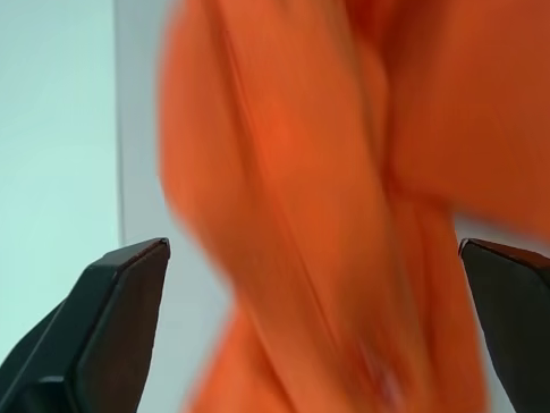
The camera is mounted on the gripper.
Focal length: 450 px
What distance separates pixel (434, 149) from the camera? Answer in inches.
10.2 in
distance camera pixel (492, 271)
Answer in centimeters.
9.3 cm
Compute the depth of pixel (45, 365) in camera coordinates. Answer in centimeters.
6.0 cm
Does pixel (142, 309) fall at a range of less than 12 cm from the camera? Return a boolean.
true
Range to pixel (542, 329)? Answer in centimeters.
7.5 cm
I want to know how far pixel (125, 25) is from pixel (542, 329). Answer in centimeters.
46.8 cm
